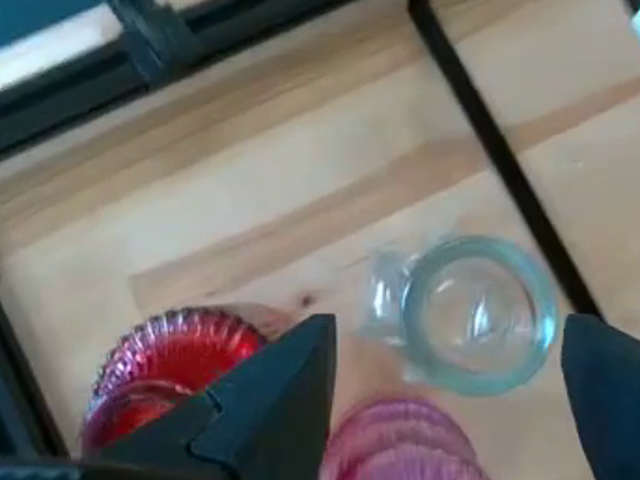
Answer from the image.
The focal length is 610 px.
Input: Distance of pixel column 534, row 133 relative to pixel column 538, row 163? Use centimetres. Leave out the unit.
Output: 1.4
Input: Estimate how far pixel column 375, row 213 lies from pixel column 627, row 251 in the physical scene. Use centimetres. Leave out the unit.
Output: 11.5
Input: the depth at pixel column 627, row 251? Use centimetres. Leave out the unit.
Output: 25.6
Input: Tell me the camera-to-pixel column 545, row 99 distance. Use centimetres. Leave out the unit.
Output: 26.5
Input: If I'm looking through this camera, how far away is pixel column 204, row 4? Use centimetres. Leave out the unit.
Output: 26.2
